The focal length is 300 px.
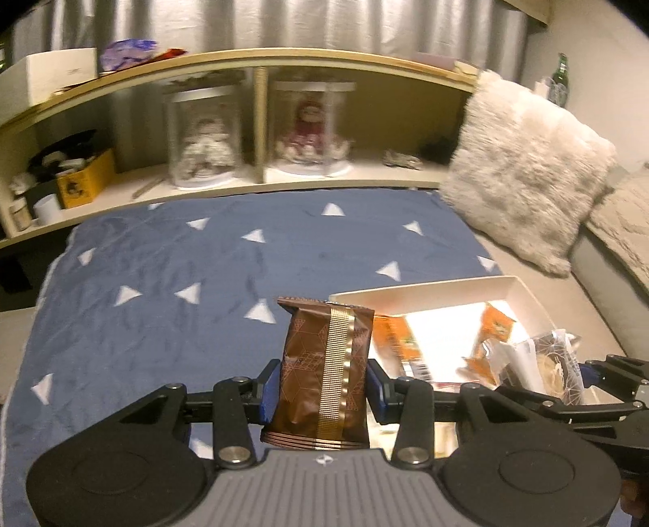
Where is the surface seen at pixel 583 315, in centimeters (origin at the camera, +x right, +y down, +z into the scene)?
(55.0, 4.0, 46.6)

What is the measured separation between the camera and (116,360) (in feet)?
0.993

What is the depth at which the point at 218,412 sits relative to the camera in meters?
0.077

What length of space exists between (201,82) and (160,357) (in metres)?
0.524

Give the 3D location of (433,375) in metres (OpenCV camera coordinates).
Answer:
(0.135, 0.097, 0.347)

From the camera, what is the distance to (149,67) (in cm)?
35.2

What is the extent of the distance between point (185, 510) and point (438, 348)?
38.0cm

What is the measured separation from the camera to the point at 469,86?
1.651 ft

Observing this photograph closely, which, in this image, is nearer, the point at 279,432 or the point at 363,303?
the point at 279,432

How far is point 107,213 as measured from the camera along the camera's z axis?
50.5 centimetres

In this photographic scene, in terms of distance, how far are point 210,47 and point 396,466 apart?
3.036ft

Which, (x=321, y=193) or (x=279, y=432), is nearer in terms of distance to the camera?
(x=279, y=432)

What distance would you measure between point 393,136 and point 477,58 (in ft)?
1.456

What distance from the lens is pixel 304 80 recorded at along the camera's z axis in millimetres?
492

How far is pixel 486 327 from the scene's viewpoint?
36.7cm

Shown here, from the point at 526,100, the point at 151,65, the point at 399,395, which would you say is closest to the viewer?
the point at 399,395

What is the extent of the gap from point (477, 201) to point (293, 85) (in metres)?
0.445

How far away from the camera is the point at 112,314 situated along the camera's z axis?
342 millimetres

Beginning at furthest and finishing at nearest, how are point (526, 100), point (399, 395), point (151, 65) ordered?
point (526, 100)
point (151, 65)
point (399, 395)

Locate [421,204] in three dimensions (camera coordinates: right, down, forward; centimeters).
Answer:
(20.8, -19.6, 60.4)

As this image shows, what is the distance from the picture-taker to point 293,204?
558 millimetres

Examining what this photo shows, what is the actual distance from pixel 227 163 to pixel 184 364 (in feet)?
1.462
